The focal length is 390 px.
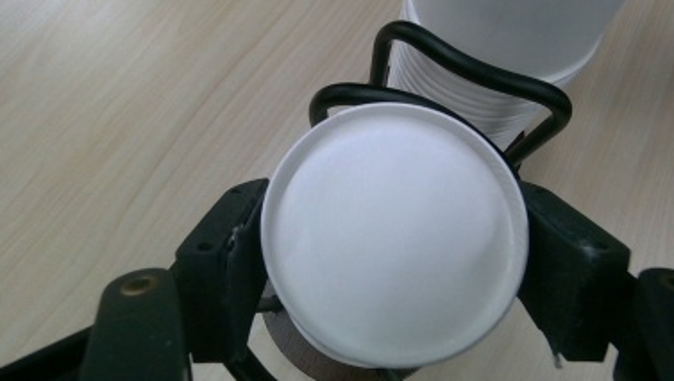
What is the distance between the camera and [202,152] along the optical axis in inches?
9.71

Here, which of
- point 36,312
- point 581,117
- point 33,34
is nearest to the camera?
point 36,312

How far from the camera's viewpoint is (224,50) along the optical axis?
10.61 inches

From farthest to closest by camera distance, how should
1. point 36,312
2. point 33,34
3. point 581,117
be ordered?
point 33,34, point 581,117, point 36,312

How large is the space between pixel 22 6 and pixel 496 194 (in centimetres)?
36.0

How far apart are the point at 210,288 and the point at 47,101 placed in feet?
0.875

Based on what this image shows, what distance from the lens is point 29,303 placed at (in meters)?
0.222

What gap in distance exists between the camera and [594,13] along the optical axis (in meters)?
0.109

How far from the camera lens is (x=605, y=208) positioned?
23.0cm

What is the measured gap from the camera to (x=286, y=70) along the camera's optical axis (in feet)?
0.866

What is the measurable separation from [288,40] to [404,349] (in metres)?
0.246

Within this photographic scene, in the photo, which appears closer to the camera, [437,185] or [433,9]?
[437,185]

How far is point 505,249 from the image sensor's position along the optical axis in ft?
0.239

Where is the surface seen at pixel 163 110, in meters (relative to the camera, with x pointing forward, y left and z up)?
(0.256, 0.114, 0.053)

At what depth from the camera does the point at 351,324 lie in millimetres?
71

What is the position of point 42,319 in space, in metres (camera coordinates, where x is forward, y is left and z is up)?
(0.219, 0.163, -0.071)

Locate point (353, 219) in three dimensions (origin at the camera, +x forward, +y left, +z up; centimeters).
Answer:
(7.5, -0.3, -0.5)

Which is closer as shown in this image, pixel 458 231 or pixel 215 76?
pixel 458 231

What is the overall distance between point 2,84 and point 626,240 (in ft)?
1.349

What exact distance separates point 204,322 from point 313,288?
0.068 feet

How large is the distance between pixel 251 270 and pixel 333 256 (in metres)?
0.019

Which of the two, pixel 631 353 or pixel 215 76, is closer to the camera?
pixel 631 353

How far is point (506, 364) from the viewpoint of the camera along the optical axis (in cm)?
20.6
